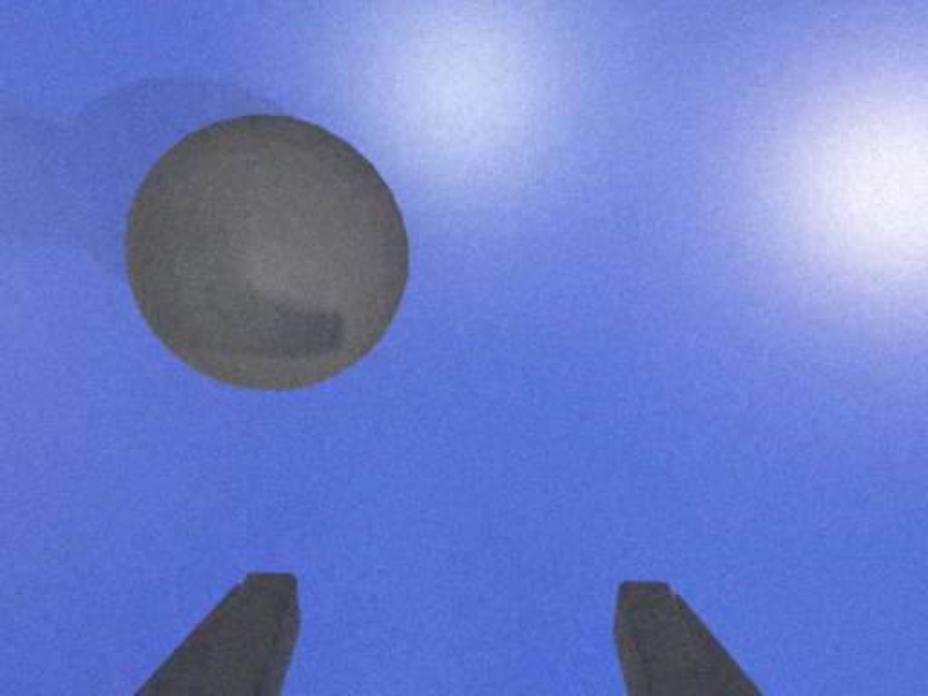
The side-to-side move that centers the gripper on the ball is 4.0 cm left.
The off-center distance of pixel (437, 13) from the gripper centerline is 0.7 cm left.
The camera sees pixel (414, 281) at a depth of 20.8 cm.
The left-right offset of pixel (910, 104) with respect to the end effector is 11.7 cm right.
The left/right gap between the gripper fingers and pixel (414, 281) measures 1.5 cm left.
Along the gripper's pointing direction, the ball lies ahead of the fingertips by 6.6 cm.
